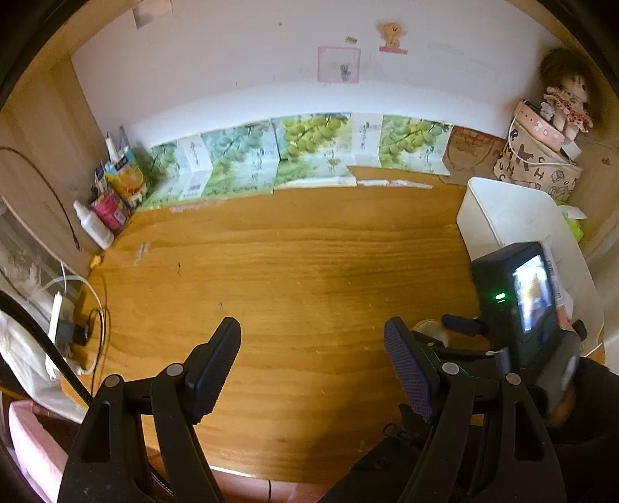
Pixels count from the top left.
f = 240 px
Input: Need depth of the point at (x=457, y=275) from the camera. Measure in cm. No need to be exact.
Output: The point at (x=457, y=275) sits about 30 cm away.
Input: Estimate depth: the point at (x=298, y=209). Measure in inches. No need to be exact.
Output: Around 15 in.
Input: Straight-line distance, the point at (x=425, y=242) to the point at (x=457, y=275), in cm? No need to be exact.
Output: I get 7 cm.
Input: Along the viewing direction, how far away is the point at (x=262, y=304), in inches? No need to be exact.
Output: About 12 in from the camera.
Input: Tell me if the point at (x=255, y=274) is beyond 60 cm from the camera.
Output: nope
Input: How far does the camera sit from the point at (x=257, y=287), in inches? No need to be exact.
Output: It's 12 in away.
